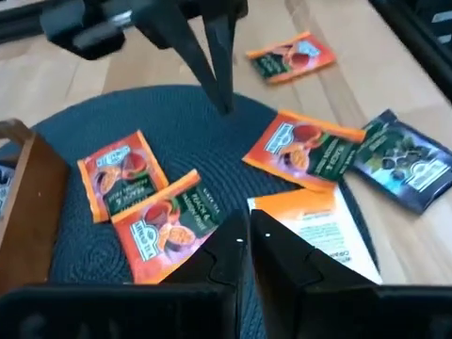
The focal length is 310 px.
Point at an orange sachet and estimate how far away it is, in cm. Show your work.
Position in the image: (304, 150)
Endpoints: (265, 130), (349, 165)
Apparent size = √((349 − 265)² + (165 − 130)²) = 91 px
Real size ≈ 7.3 cm
Depth = focal length × real size ÷ apparent size = 310 × 7.3 ÷ 91 = 24.9 cm
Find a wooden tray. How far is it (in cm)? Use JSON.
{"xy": [17, 235], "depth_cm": 20.3}
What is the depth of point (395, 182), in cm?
21.5
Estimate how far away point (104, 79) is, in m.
0.367
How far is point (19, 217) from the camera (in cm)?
20.9
